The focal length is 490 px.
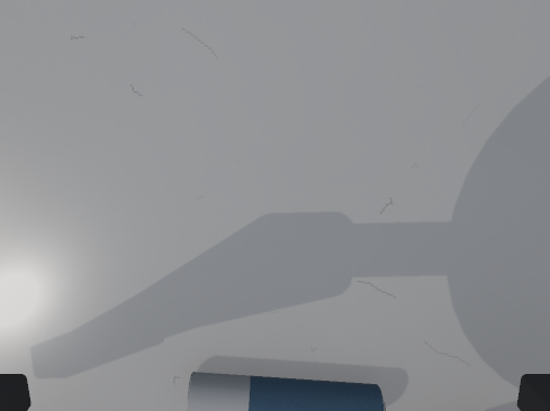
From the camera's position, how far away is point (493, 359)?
0.12 meters

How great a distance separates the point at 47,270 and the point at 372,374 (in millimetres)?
80

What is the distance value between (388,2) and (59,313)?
9.8 cm

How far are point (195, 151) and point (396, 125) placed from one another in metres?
0.04

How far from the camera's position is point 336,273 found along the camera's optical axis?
11.2cm

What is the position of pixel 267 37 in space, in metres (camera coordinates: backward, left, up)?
(-0.098, 0.002, 0.034)

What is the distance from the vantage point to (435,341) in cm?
11.8

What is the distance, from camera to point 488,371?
4.74 inches

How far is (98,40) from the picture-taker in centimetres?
9.7

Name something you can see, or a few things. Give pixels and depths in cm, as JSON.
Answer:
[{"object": "battery", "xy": [285, 402], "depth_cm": 11.0}]

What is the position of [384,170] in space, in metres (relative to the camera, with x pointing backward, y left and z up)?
(-0.106, -0.023, 0.008)

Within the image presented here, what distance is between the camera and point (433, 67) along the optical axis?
101mm

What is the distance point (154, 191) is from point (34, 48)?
0.04m

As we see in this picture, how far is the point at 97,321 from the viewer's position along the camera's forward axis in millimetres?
113

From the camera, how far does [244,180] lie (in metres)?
0.11
